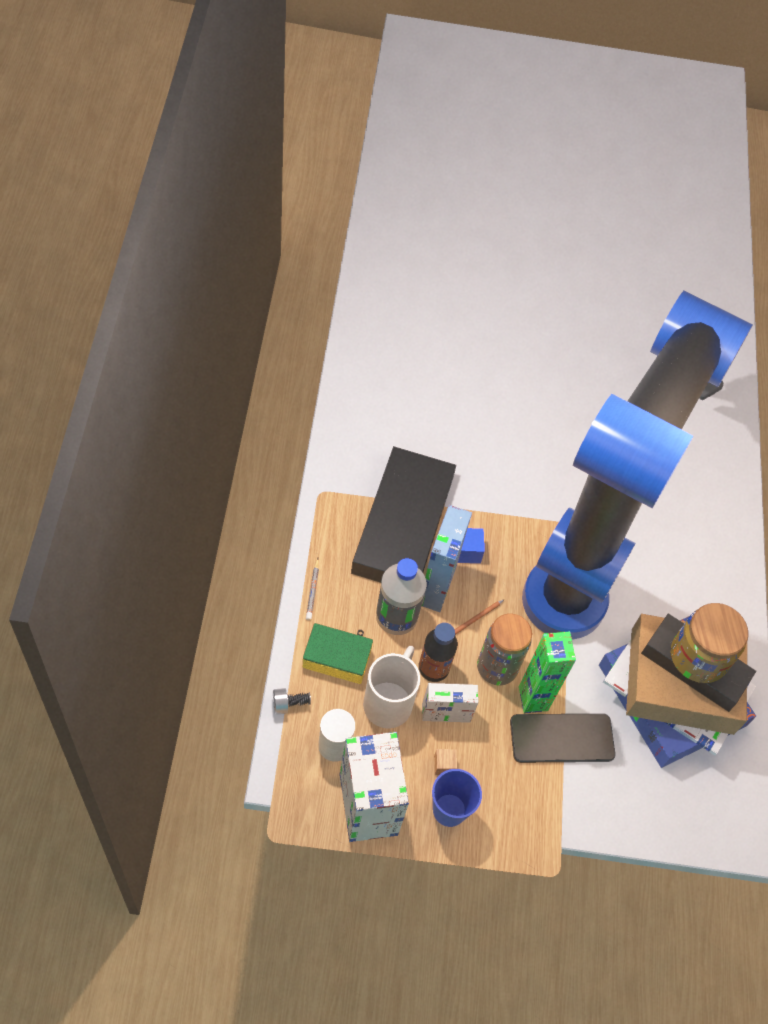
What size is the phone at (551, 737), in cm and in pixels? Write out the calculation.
Real span: about 15.3 cm
Opposite edges: (512, 738), (612, 737)
Span in the image = sqrt((612 - 512)^2 + (738 - 737)^2) = 100 px
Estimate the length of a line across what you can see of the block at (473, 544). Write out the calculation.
Real span: about 5.5 cm
Opposite edges: (469, 562), (478, 529)
Span in the image = sqrt((478 - 469)^2 + (562 - 529)^2) = 34 px
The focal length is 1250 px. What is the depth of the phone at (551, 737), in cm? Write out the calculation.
Distance from the camera = focal length * real span / span in the image = 1250 * 15.3 / 100 = 191.2 cm
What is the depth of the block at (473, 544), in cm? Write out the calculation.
Distance from the camera = focal length * real span / span in the image = 1250 * 5.5 / 34 = 202.2 cm
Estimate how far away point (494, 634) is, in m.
1.815
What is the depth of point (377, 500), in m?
2.016
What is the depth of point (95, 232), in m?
3.379
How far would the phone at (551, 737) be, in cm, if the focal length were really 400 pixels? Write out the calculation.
Distance from the camera = focal length * real span / span in the image = 400 * 15.3 / 100 = 61.2 cm
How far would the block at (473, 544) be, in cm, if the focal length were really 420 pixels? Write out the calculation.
Distance from the camera = focal length * real span / span in the image = 420 * 5.5 / 34 = 67.9 cm
